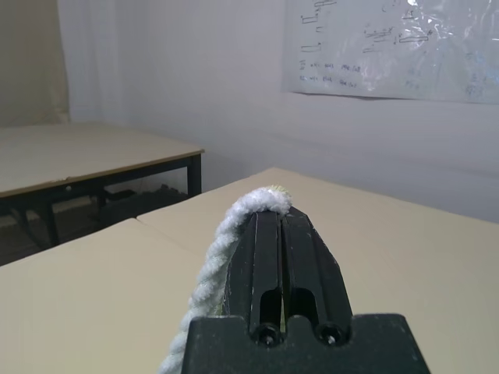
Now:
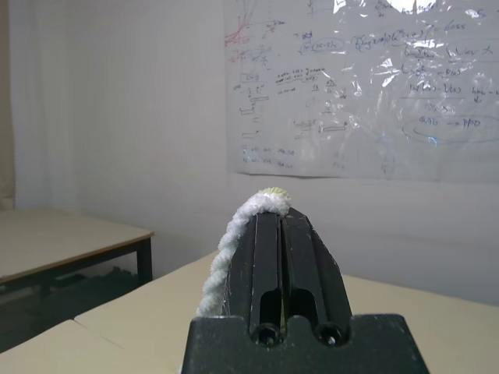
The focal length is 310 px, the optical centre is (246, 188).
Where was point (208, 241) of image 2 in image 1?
[256, 163]
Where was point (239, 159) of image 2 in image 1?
[296, 76]
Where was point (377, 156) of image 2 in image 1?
[464, 74]
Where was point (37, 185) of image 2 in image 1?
[89, 100]
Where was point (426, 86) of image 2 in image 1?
out of view
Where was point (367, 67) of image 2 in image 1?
out of view
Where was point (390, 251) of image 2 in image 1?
[457, 184]
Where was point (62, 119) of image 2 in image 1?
[110, 31]
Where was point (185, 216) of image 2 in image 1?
[233, 137]
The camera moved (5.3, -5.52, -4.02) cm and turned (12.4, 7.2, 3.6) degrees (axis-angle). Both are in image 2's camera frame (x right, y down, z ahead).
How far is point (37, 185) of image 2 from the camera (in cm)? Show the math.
Match in image 1: (89, 100)
Lens distortion: small
With the camera's turn undone = (89, 100) rotated by (-12.4, -7.2, -3.6) degrees = (40, 177)
Shift in y = 177 − 185 = -8 px, too small to triangulate
Estimated depth ≈ 210.5 cm
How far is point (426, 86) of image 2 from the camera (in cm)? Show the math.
Match in image 1: out of view, so can't triangulate
Estimated depth ≈ 103.8 cm
